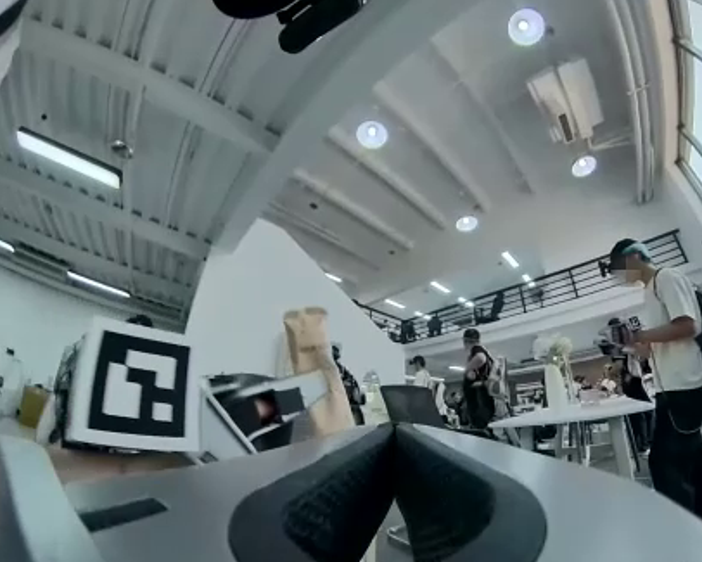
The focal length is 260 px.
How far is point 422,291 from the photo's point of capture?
8.63 metres

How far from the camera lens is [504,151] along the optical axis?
5.06 m

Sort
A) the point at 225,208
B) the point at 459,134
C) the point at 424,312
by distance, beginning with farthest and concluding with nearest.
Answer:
the point at 424,312, the point at 459,134, the point at 225,208

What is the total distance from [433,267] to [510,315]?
289.4 centimetres

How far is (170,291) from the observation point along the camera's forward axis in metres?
4.26

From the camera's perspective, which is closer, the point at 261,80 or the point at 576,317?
the point at 261,80

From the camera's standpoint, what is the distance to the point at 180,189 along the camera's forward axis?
7.970 feet

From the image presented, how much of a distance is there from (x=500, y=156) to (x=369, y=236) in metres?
4.41

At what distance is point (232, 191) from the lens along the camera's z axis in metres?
2.40

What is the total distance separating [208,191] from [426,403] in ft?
8.90

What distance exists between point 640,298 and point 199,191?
731.4cm

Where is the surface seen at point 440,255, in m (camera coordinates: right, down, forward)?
(2.740, -0.836, 7.776)

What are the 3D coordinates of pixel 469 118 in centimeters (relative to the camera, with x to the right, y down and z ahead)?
(230.4, -342.2, 458.6)

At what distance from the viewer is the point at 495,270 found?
21.970 feet

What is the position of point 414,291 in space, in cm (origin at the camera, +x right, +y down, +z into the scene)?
(215.0, 34.6, 875.4)

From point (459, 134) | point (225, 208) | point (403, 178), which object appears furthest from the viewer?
point (403, 178)

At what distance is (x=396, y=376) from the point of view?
5298 mm

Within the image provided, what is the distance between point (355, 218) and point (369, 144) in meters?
3.12

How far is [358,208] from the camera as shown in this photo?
721.5cm

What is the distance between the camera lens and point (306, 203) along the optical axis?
23.137ft

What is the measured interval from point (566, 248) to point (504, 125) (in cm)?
326.0

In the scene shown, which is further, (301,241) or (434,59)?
(301,241)

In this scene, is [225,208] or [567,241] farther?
[567,241]
